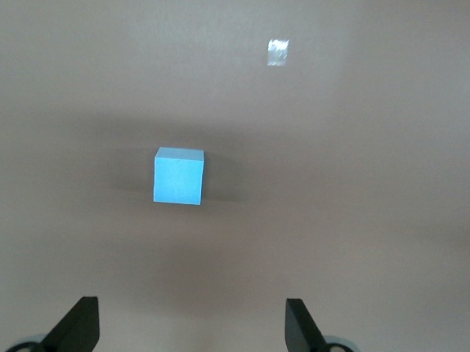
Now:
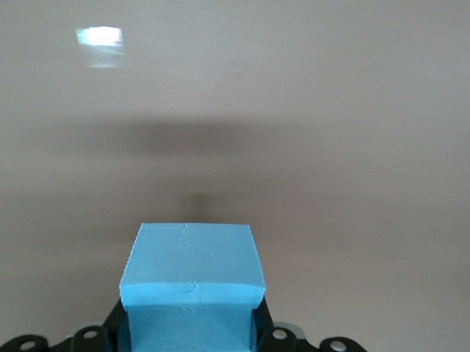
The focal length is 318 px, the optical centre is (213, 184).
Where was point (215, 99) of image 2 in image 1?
[346, 89]
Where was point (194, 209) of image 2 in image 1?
[316, 159]
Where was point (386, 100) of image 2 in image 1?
[450, 101]
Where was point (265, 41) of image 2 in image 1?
[384, 56]
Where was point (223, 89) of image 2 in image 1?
[352, 83]
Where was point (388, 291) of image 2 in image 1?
[428, 233]
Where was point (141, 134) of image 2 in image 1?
[296, 106]
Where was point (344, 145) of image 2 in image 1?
[418, 128]
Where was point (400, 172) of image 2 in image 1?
[451, 150]
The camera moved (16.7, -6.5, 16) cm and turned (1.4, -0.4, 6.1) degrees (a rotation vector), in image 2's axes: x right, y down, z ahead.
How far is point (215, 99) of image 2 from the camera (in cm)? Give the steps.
Match in image 1: (346, 89)
Lens distortion: small
Corrected for the turn = (346, 89) rotated by (-1.4, 0.4, -6.1) degrees = (337, 84)
Disparity in x = 337 − 215 = 122 px
Pixels from centre = 337 − 213 = 124 px
Depth = (focal length × move right − pixels from centre × move ahead) ÷ disparity = (318 × 16.7 − 124 × 16) ÷ 122 = (5310.6 − 1984) ÷ 122 = 3326.6 ÷ 122 = 27.3 cm
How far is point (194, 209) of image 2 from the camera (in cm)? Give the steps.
Match in image 1: (316, 159)
Lens distortion: small
Corrected for the turn = (316, 159) rotated by (-1.4, 0.4, -6.1) degrees = (315, 156)
Disparity in x = 315 − 194 = 121 px
Pixels from centre = 315 − 213 = 102 px
Depth = (focal length × move right − pixels from centre × move ahead) ÷ disparity = (318 × 16.7 − 102 × 16) ÷ 121 = (5310.6 − 1632) ÷ 121 = 3678.6 ÷ 121 = 30.4 cm
